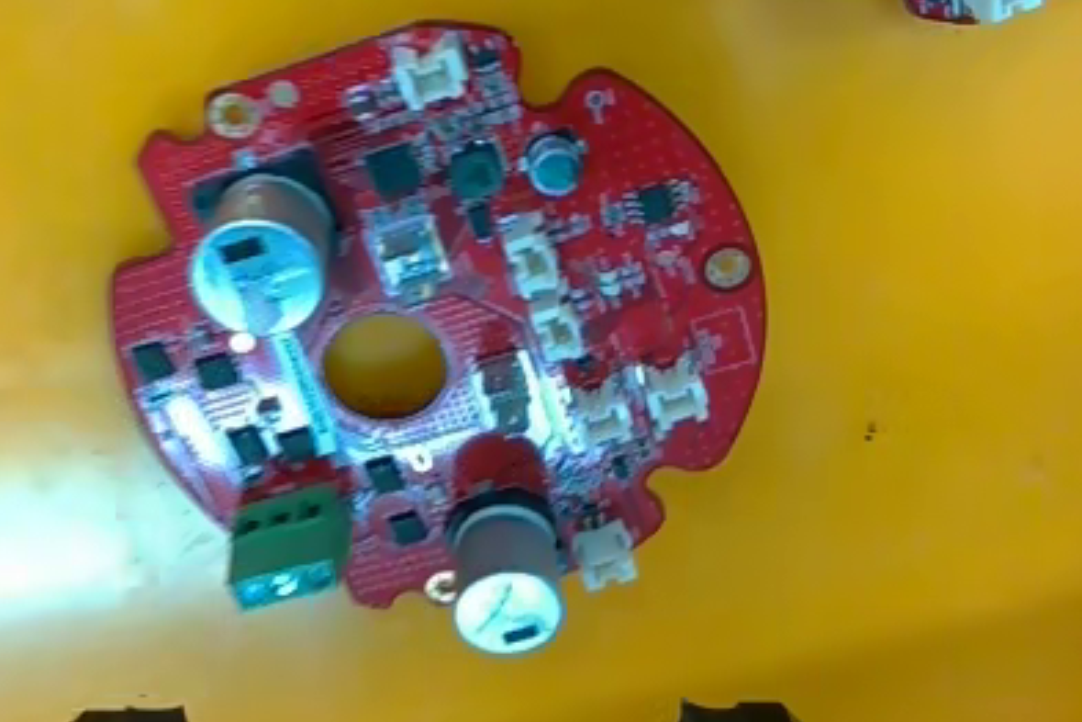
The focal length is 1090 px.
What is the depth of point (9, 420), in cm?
15.7
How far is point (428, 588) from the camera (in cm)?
17.3
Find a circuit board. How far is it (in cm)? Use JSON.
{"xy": [436, 326], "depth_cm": 15.2}
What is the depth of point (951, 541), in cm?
19.8
